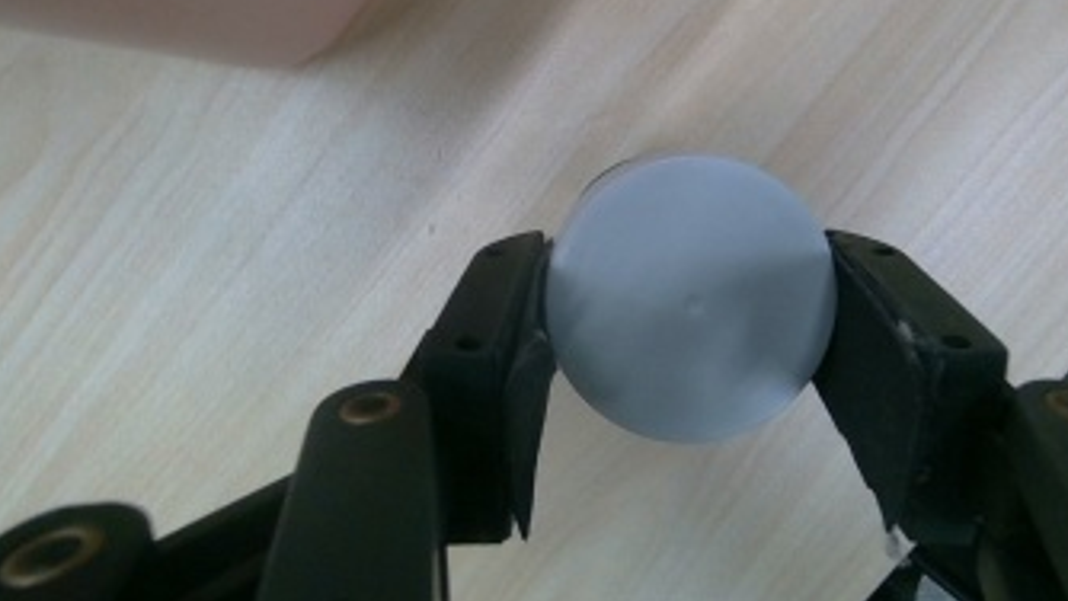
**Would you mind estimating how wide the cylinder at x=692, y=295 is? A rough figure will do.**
4 cm

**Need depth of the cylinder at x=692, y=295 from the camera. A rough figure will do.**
9 cm

